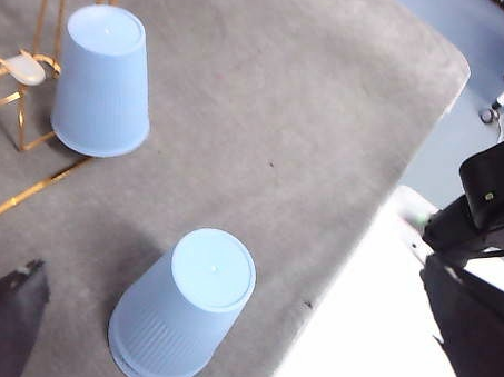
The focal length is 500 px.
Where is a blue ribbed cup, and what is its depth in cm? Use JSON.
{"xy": [174, 317], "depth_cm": 31.8}
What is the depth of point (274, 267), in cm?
48.8
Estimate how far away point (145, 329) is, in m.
0.345
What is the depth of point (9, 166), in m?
0.446
